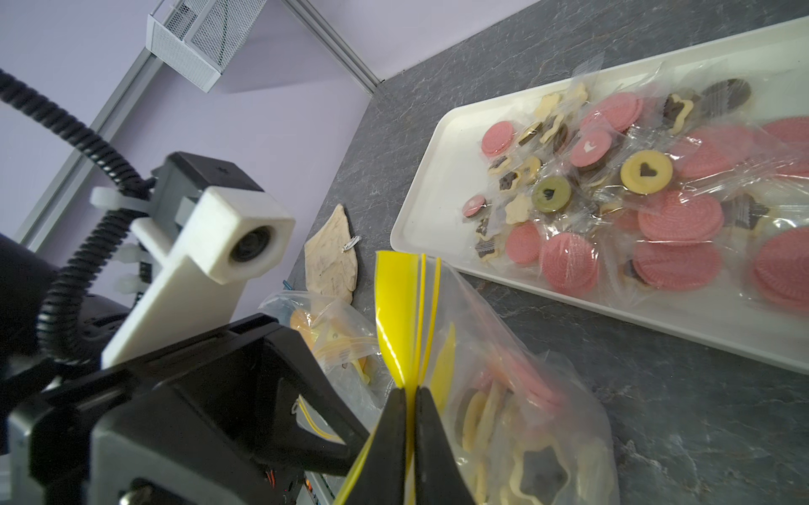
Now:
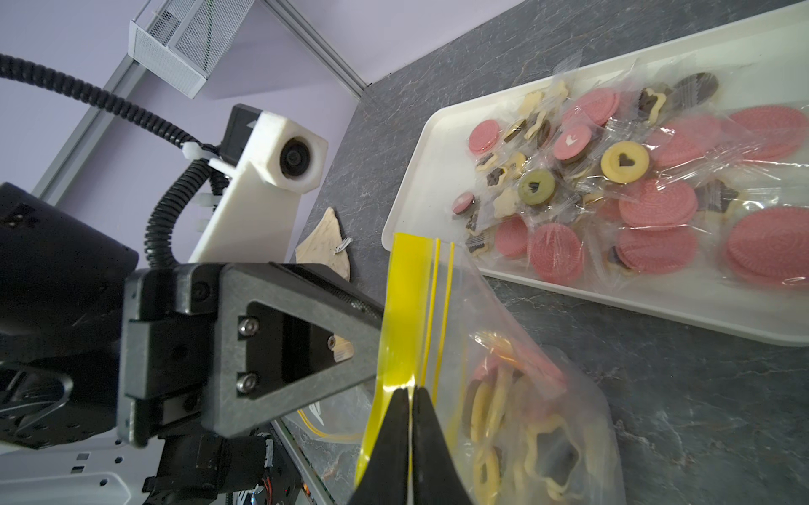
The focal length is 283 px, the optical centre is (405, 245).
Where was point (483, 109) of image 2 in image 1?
[497, 110]
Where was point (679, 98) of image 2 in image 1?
[708, 106]
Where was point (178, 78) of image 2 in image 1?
[194, 72]
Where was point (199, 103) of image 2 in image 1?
[213, 96]
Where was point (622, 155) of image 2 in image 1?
[644, 165]
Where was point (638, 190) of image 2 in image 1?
[660, 202]
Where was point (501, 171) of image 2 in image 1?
[514, 175]
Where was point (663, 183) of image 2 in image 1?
[687, 196]
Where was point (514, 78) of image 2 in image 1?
[531, 79]
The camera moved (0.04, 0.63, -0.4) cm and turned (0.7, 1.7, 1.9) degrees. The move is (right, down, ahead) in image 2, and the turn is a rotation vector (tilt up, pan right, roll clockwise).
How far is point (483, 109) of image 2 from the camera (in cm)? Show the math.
Match in image 1: (497, 110)
Lens distortion: small, but non-square pixels can throw off triangulation
Estimated depth ~ 39.8 cm
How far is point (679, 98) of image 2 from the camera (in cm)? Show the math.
Match in image 1: (708, 106)
Lens distortion: small, but non-square pixels can throw off triangulation
Estimated depth ~ 21.7 cm
